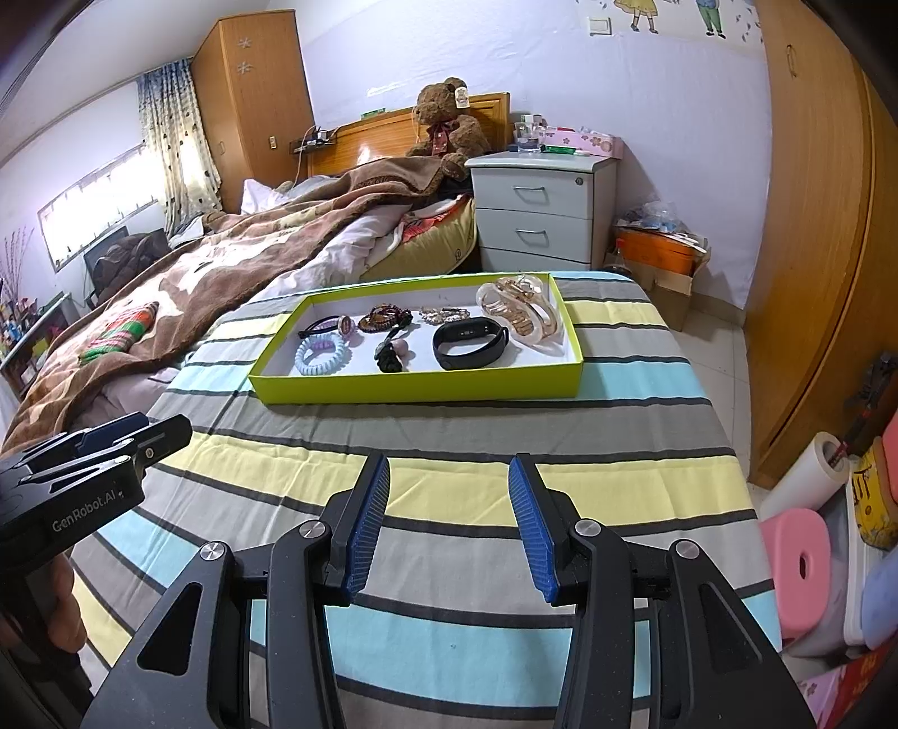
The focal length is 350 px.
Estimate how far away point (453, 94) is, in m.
0.935
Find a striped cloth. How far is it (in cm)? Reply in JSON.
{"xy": [450, 638], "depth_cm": 13.6}
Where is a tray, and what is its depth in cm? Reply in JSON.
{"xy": [525, 373], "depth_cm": 23.4}
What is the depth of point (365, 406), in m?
0.270
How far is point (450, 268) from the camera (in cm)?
105.5
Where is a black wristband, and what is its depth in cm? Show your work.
Location: (475, 327)
Edges: (433, 349), (508, 338)
Size in pixels = √((508 − 433)² + (349 − 338)²) = 76 px
True size ≈ 6.9 cm
Depth = focal length × true size / size in pixels = 350 × 6.9 / 76 = 31.8 cm
